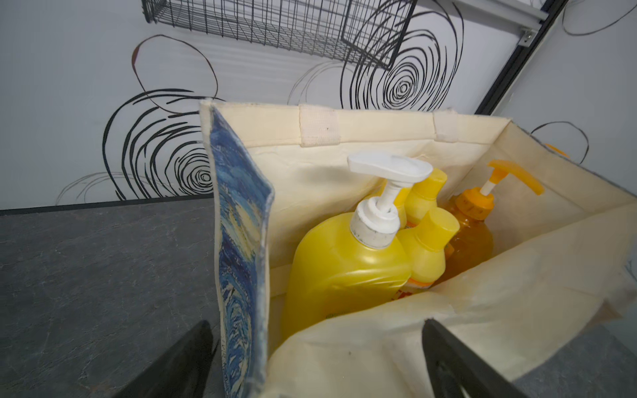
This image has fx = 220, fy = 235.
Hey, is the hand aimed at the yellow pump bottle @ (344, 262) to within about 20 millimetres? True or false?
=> false
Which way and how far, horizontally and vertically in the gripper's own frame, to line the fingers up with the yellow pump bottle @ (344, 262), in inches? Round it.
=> right: 1 inch; down: 1 inch
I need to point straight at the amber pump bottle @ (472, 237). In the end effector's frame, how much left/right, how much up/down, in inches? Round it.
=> right: 8 inches, then down: 3 inches
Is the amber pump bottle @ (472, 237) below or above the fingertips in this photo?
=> above
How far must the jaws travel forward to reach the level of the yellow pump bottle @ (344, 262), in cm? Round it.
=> roughly 7 centimetres
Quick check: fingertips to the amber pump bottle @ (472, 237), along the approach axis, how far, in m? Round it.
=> roughly 0.16 metres
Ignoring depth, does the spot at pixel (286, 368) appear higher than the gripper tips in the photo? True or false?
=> false
